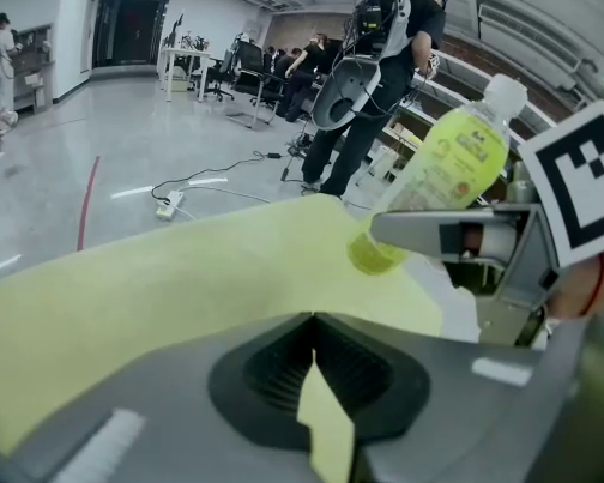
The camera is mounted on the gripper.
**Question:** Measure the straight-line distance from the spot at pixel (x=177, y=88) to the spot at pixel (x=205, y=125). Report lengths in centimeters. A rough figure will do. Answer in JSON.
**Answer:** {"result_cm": 190}

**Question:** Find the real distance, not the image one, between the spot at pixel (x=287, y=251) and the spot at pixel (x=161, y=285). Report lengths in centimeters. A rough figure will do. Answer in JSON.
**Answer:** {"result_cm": 23}

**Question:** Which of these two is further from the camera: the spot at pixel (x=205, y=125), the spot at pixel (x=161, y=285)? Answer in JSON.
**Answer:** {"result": "spot at pixel (x=205, y=125)"}

